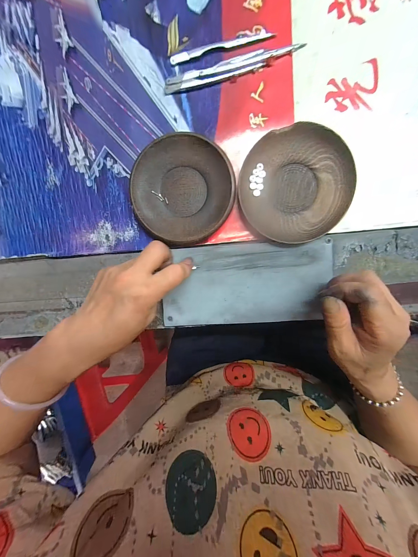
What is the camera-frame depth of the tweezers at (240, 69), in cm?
22.1
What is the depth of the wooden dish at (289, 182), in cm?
22.8
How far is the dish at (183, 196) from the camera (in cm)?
23.7
